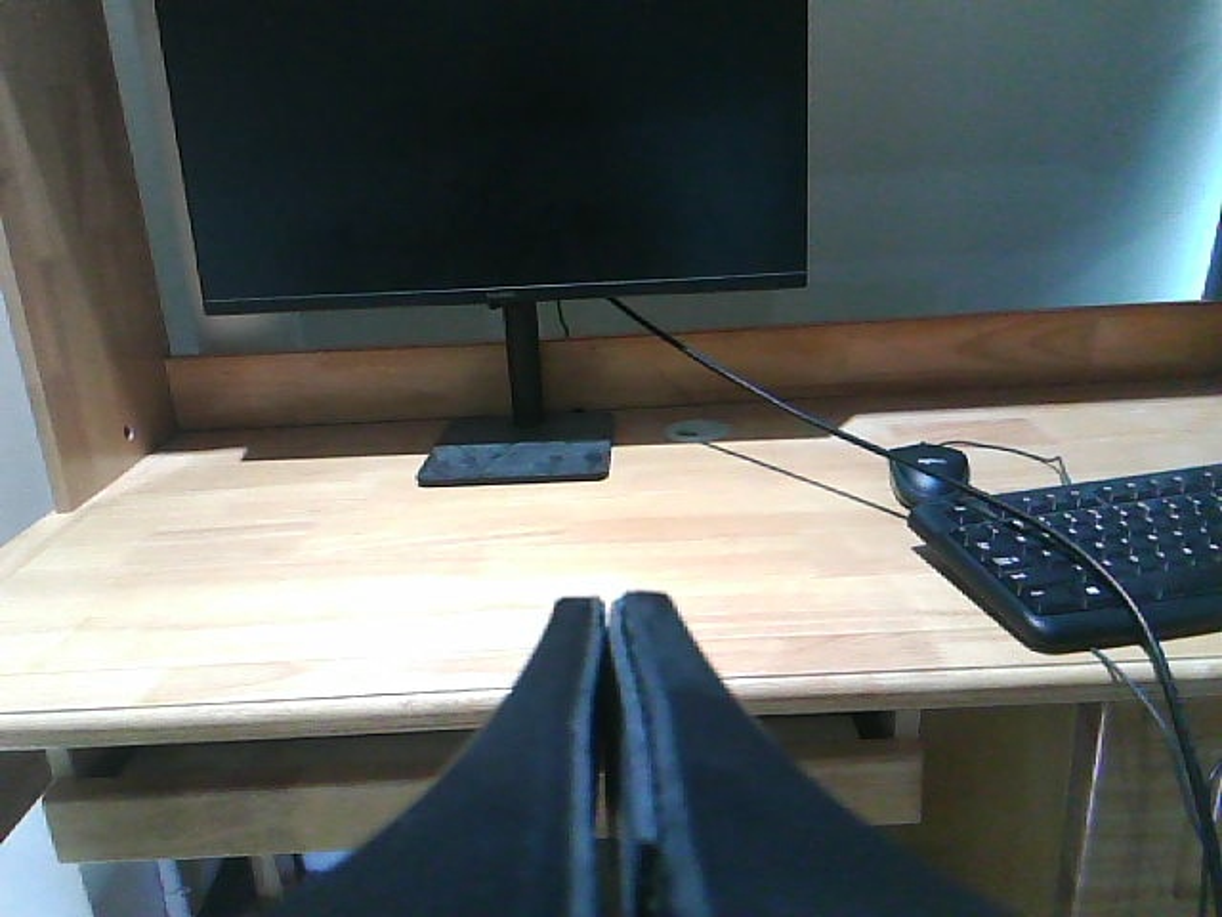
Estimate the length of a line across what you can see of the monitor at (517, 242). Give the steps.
Actual span: about 52.7 cm
Edge pixels: (193, 242), (806, 242)
Span in the image = 806 - 193 = 613 px
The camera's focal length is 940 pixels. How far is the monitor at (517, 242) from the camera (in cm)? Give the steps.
Distance = focal length * actual span / span in the image = 940 * 52.7 / 613 = 80.8 cm
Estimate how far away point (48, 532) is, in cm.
78.8
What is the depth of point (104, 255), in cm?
89.1
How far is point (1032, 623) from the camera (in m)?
0.548
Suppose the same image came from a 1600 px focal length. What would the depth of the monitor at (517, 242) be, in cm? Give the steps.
Distance = focal length * actual span / span in the image = 1600 * 52.7 / 613 = 137.6 cm
